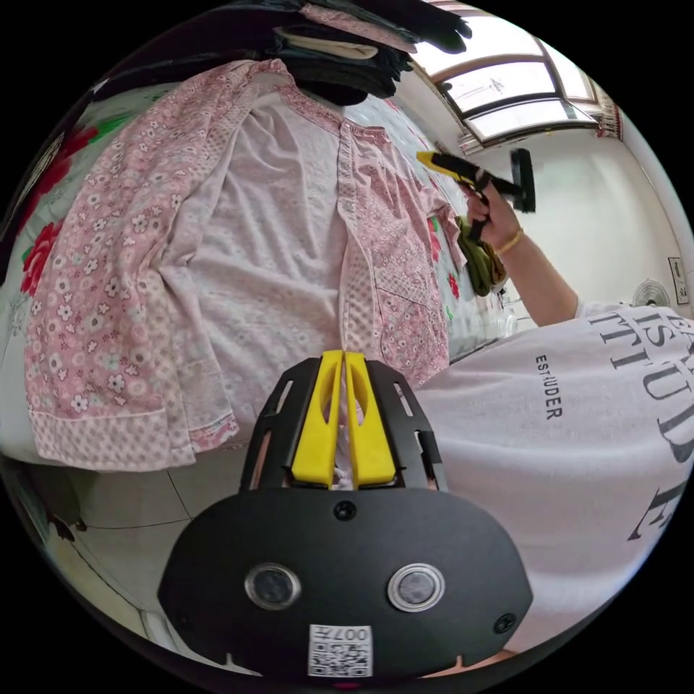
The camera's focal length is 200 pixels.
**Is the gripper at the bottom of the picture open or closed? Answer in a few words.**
Closed or nearly closed.

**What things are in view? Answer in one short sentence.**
A floral garment on a bed, folded clothes, a window, a fan, and a person in a printed white top holding a black and yellow tool are in view.

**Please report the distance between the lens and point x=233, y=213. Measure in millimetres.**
approximately 166 mm

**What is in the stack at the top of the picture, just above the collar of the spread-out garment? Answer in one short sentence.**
It is a stack of folded, mostly dark clothes.

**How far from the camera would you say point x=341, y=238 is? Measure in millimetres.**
approximately 266 mm

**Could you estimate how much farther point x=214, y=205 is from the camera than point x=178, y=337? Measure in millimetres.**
approximately 20 mm

